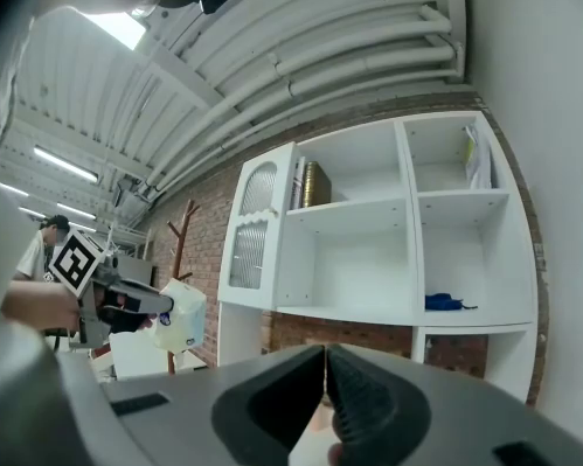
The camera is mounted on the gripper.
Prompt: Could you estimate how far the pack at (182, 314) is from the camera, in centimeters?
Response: Maybe 26.3 centimeters.

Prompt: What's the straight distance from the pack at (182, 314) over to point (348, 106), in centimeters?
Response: They're about 146.2 centimeters apart.

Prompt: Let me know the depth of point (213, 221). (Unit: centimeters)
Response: Maybe 153.7 centimeters.

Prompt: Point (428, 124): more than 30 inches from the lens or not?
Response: No.

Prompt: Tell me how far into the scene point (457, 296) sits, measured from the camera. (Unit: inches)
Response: About 15.8 inches from the camera.

